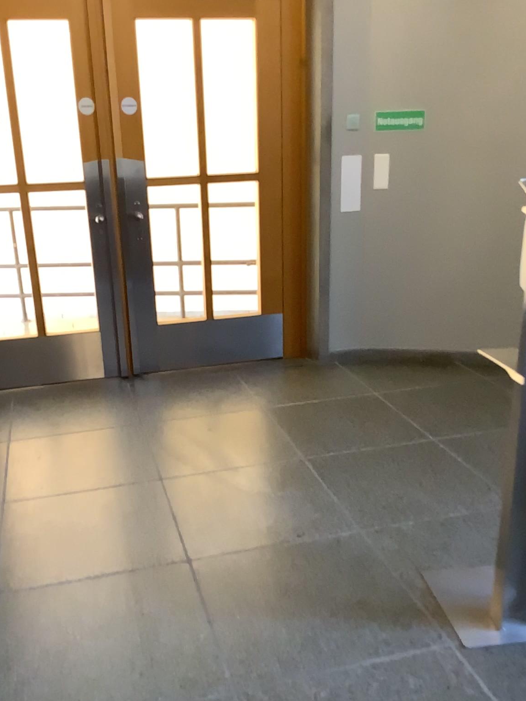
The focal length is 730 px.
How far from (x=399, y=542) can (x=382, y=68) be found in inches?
114

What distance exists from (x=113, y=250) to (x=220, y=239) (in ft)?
2.19

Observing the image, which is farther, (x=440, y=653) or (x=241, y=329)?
(x=241, y=329)

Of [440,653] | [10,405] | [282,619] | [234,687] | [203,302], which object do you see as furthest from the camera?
[203,302]

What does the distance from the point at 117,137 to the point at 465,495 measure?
2.72 meters

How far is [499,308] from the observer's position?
4586mm

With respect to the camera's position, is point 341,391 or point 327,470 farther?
point 341,391

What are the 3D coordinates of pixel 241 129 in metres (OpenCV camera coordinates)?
(-0.13, -1.33, 4.44)

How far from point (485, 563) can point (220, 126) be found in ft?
9.65

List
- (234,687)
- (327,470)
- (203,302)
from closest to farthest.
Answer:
1. (234,687)
2. (327,470)
3. (203,302)

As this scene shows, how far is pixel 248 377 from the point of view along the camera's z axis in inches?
179

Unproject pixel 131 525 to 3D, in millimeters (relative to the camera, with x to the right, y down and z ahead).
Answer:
(-534, 709, 2914)

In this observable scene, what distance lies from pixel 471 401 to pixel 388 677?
7.18 ft

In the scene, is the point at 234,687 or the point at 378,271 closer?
the point at 234,687

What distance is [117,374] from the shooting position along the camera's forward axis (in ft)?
15.1

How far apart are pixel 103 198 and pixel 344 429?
1961mm

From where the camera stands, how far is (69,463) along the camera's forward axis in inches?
136

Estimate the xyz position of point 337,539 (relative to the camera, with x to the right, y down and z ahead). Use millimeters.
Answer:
(287, 729, 2802)

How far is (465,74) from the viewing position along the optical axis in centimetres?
430

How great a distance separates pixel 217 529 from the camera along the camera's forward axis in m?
2.88

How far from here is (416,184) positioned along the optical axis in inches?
179

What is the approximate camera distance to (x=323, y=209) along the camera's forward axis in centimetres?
463

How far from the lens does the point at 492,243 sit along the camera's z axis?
4.62 m
